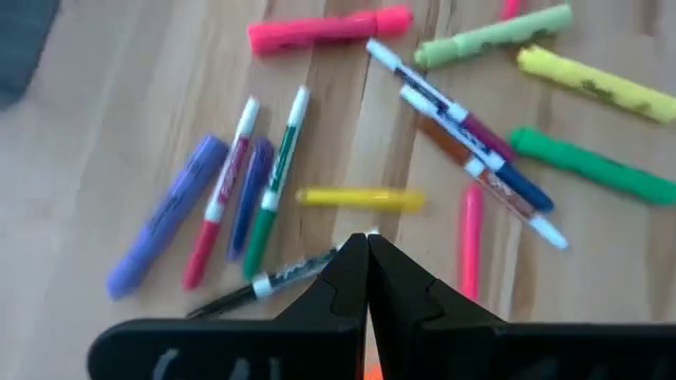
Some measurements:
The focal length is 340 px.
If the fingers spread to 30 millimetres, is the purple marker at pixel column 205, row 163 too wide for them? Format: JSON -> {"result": false}
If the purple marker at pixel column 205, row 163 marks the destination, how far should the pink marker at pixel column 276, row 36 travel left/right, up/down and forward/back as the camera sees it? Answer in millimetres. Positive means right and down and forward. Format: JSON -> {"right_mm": -44, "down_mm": 91, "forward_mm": -14}
